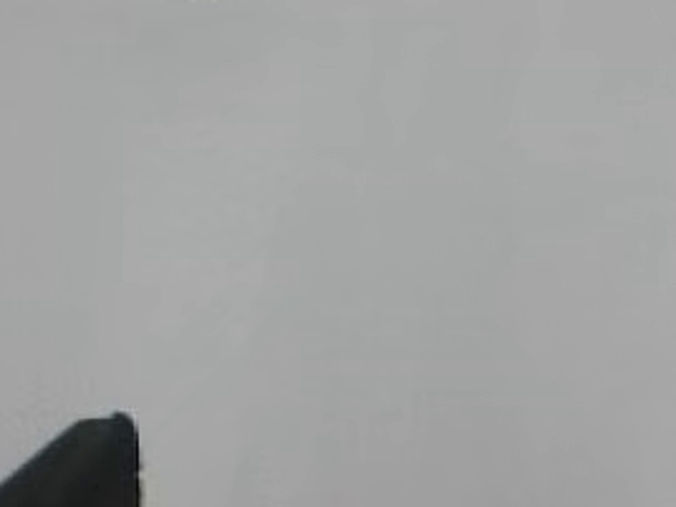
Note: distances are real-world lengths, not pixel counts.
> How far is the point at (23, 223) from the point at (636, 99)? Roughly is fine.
22 centimetres
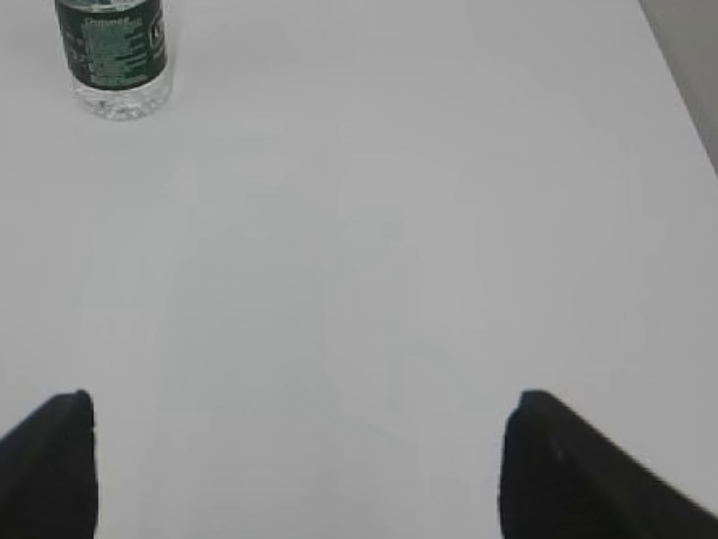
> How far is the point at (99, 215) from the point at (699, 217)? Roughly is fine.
34 centimetres
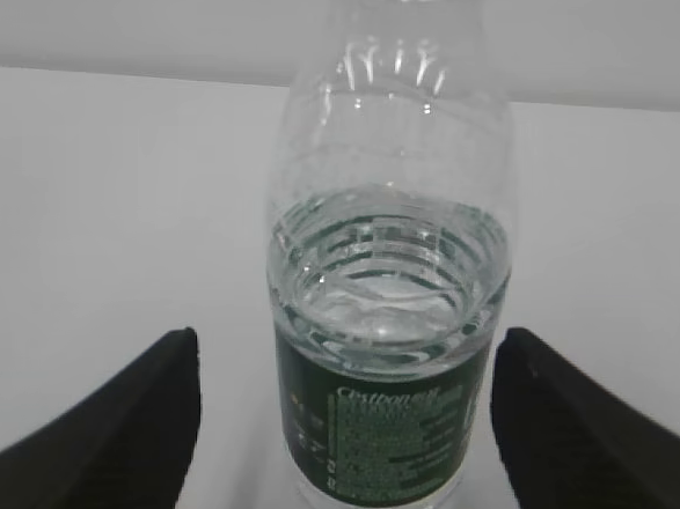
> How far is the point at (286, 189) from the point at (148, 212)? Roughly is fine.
8 centimetres
